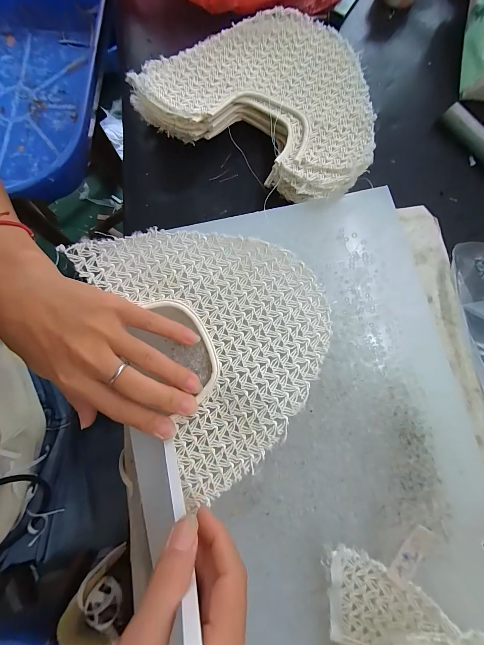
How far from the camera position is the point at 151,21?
33.3 cm

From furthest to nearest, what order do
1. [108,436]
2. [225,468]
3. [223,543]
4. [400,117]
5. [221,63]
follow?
[108,436] → [400,117] → [221,63] → [225,468] → [223,543]

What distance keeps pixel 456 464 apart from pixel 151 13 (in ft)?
1.943

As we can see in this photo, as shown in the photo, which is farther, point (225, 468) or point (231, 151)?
point (231, 151)

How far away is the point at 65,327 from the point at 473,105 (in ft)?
1.600

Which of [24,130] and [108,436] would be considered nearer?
[108,436]

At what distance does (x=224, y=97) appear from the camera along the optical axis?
9.64 inches

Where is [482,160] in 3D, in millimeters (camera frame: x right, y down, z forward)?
(264, -182, 301)

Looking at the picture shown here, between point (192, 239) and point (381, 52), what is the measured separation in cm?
34.6

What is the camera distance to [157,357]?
7.75 inches

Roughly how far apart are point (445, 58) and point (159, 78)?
34.8cm

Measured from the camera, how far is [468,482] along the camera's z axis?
235mm

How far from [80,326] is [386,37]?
1.562 feet

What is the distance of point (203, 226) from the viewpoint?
0.231m

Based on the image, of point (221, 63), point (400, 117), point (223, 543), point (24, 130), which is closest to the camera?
point (223, 543)

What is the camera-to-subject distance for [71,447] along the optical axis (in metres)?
0.357

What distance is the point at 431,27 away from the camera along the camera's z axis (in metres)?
0.319

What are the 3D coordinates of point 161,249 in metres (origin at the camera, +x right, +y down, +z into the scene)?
(-0.066, -0.061, 0.217)

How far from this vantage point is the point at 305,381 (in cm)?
21.1

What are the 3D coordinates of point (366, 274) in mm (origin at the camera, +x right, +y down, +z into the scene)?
(104, -43, 238)

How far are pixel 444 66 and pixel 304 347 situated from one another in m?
0.394

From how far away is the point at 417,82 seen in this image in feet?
1.035

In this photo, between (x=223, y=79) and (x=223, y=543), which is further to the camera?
(x=223, y=79)
